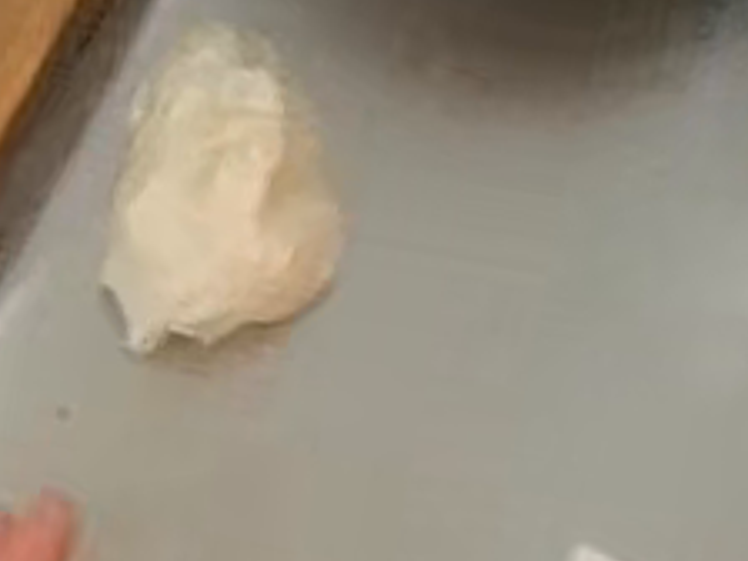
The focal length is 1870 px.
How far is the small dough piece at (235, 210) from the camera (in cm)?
56.2
